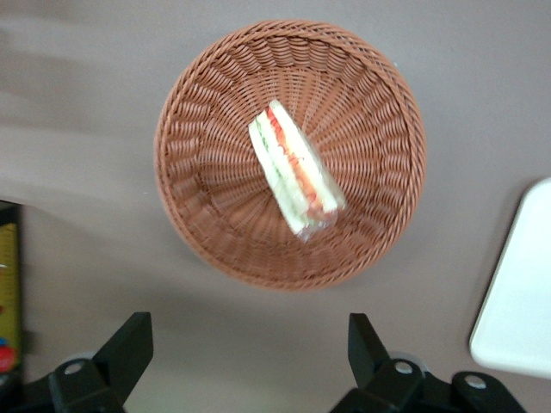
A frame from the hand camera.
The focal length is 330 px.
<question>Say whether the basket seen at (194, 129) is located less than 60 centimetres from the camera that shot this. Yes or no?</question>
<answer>yes</answer>
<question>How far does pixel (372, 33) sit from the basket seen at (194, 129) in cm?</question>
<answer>22.8 centimetres</answer>
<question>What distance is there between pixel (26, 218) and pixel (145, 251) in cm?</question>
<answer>17.2 centimetres</answer>
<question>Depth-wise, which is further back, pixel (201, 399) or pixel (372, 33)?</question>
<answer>pixel (201, 399)</answer>
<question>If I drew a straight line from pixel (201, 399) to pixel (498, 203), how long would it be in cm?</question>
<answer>51.1 centimetres</answer>
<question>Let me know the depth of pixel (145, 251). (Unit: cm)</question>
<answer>46.0 centimetres</answer>
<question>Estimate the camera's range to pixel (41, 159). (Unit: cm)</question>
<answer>43.3 centimetres</answer>
